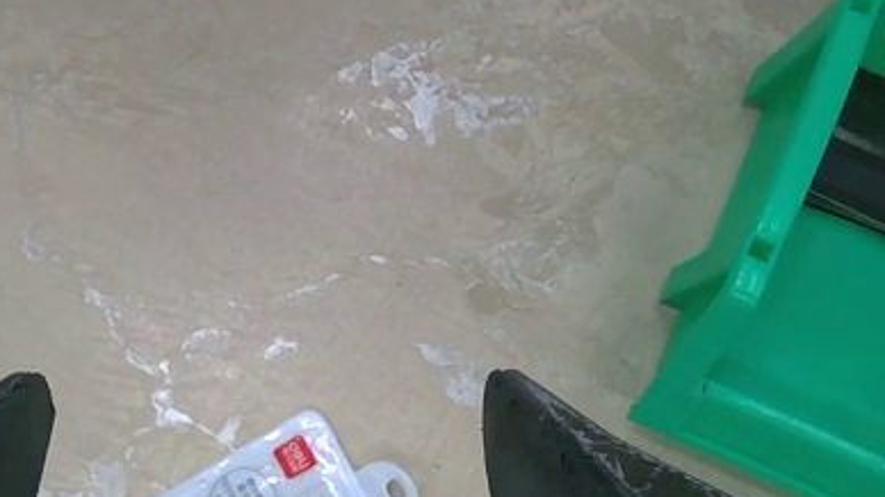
If you guide a person facing the camera toward the green bin at column 845, row 361 by clock directions, with 12 straight ahead, is it closer to 9 o'clock or 3 o'clock?
A) 9 o'clock
B) 3 o'clock

A

Which side of the green bin at column 845, row 361 do I nudge, right or left, so it ends up farther from the middle of the image?
A) right
B) left

B

